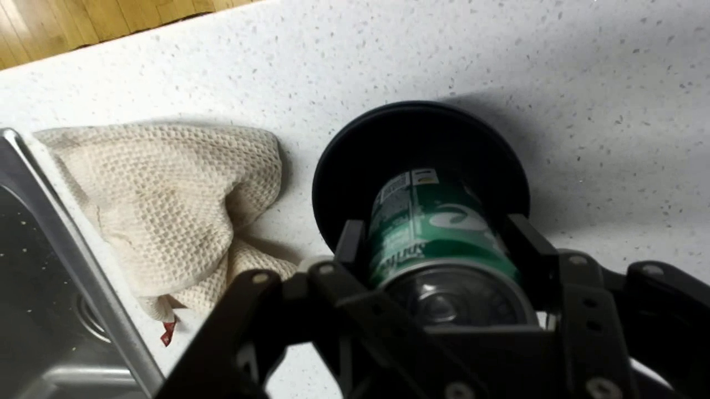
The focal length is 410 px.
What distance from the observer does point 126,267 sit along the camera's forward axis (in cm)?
29.3

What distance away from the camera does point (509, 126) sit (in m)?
0.26

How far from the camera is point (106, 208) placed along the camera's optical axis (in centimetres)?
28.6

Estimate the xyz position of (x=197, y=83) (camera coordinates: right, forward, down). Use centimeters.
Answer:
(-11.2, 28.4, -8.1)

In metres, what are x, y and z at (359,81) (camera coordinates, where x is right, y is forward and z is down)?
(0.001, 0.263, -0.076)

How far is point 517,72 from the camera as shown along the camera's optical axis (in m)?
0.24

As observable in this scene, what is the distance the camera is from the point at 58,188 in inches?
14.24

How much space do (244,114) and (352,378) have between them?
0.743ft

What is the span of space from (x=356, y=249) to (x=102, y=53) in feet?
0.86

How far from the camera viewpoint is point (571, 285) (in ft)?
0.36

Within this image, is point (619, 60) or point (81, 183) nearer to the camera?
point (619, 60)

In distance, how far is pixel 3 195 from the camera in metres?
0.38

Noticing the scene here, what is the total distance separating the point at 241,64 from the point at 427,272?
0.21 meters

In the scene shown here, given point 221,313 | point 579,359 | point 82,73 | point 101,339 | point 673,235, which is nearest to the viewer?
point 579,359

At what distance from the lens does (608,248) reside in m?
0.28

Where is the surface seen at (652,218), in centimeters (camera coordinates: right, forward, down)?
(19.3, 26.7, 1.2)

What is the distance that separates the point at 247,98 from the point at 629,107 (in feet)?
0.79

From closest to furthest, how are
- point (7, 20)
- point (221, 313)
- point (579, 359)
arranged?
point (579, 359) → point (221, 313) → point (7, 20)

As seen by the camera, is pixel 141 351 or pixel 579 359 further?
pixel 141 351

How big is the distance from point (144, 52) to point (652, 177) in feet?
1.13

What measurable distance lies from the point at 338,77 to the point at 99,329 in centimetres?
64.2

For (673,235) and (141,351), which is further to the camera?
(141,351)

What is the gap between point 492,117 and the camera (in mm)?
258
